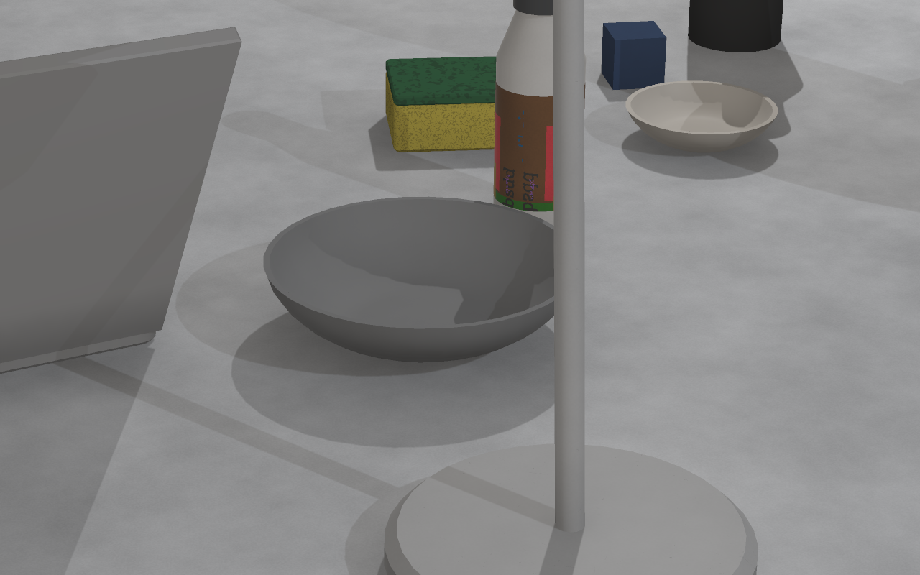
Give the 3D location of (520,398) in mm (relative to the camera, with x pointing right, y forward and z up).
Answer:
(27, 1052, -50)

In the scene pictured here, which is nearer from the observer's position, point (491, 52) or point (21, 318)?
point (21, 318)

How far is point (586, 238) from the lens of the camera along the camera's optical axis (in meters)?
1.216

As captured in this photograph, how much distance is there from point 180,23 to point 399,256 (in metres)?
0.425

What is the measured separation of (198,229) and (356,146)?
0.143m

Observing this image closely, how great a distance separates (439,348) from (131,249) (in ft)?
0.471

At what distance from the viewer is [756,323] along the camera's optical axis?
1.125 meters

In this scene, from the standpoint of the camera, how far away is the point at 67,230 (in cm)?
99.5

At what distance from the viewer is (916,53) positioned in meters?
1.487

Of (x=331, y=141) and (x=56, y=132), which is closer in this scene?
(x=56, y=132)

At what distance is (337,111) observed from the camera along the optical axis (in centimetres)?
138.1

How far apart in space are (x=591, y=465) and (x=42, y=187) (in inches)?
10.01

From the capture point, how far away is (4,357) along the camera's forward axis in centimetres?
106.1

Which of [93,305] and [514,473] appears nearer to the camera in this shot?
[514,473]

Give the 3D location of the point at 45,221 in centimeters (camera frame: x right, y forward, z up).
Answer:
(-17.5, 98.3, 2.8)

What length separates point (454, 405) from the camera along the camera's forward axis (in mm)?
1046

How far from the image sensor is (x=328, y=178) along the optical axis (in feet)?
4.219

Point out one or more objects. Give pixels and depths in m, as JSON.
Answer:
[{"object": "bowl", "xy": [416, 277], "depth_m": 1.155}]
